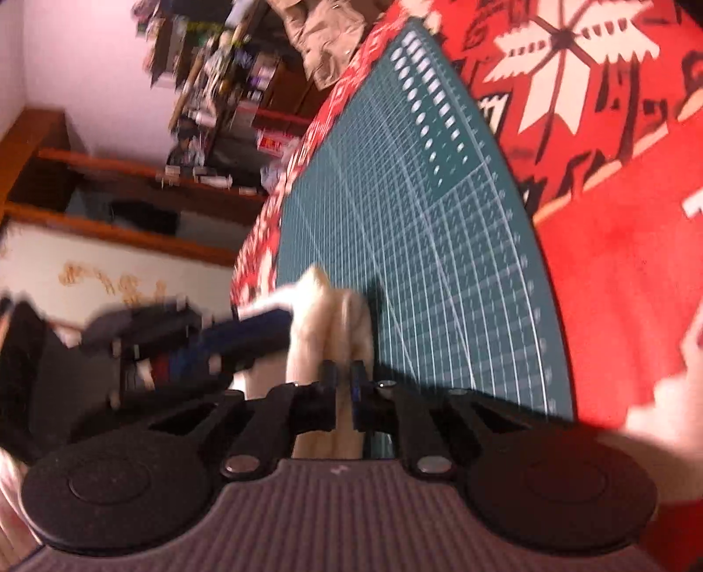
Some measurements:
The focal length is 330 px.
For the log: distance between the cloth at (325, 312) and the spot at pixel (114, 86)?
106.6 inches

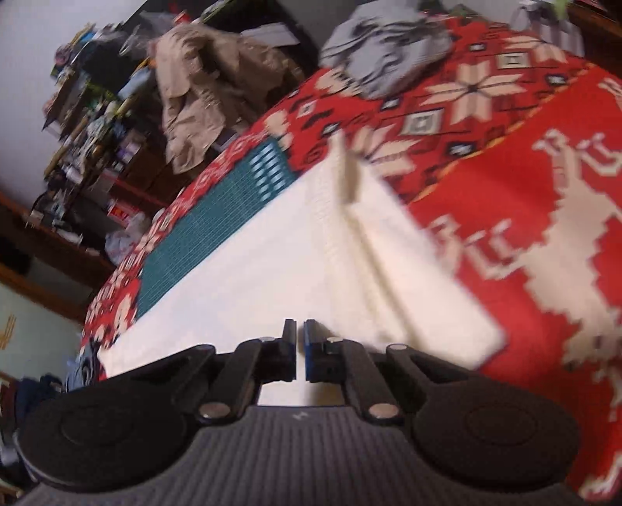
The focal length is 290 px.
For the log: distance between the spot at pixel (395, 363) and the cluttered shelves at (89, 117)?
88.4 inches

